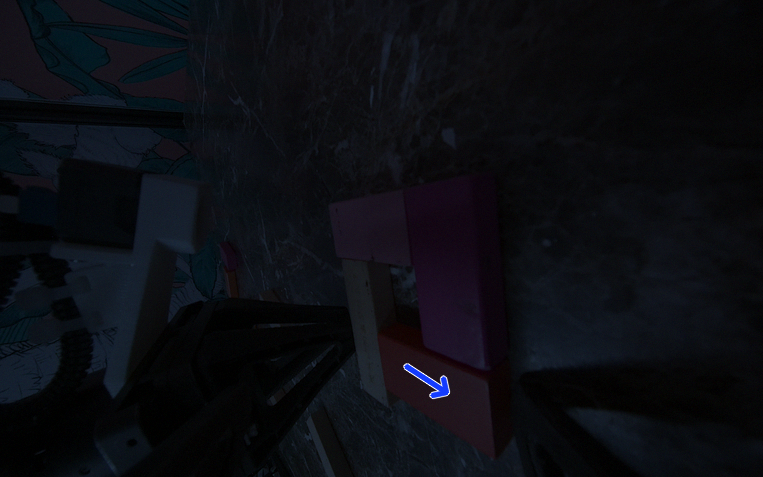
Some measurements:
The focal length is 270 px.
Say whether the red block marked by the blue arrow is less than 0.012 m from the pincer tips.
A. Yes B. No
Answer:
B.
